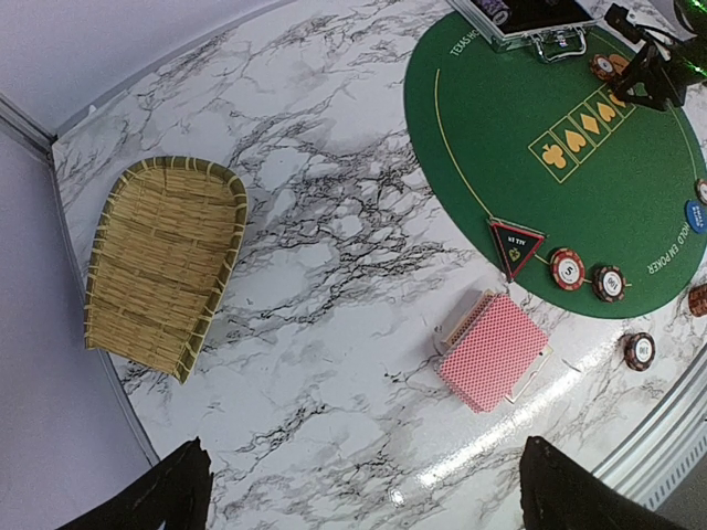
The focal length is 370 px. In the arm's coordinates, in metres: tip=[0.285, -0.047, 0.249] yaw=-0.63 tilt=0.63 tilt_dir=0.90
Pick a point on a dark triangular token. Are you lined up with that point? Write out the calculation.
Dark triangular token: at (516, 243)
Spot straight below the gripper: (357, 383)
Error right in the image ~ 0.162 m
Error up in the image ~ 0.131 m
Image right, in the arm's axes = (cos(yaw), sin(yaw)) = (cos(-0.63), sin(-0.63)) = (0.808, -0.589)
Image up, in the arm's axes = (-sin(yaw), cos(yaw)) = (0.589, 0.808)
Move = error right * image right + error up * image up = 0.162 * (0.808, -0.589) + 0.131 * (0.589, 0.808) = (0.208, 0.010) m
Goal = tip + move = (0.285, -0.047) + (0.208, 0.010) = (0.493, -0.037) m
Length of the move = sqrt(0.208**2 + 0.010**2) = 0.208 m
Lined up (within 0.02 m)? 0.208 >= 0.02, so no
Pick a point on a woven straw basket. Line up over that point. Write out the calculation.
Woven straw basket: at (175, 210)
Spot straight below the gripper: (357, 383)
Error right in the image ~ -0.188 m
Error up in the image ~ 0.170 m
Image right, in the arm's axes = (cos(yaw), sin(yaw)) = (cos(-0.63), sin(-0.63)) = (0.808, -0.589)
Image up, in the arm's axes = (-sin(yaw), cos(yaw)) = (0.589, 0.808)
Move = error right * image right + error up * image up = -0.188 * (0.808, -0.589) + 0.170 * (0.589, 0.808) = (-0.052, 0.248) m
Goal = tip + move = (0.285, -0.047) + (-0.052, 0.248) = (0.233, 0.201) m
Length of the move = sqrt((-0.052)**2 + 0.248**2) = 0.253 m
Lined up before moving (within 0.02 m)? 0.253 >= 0.02, so no
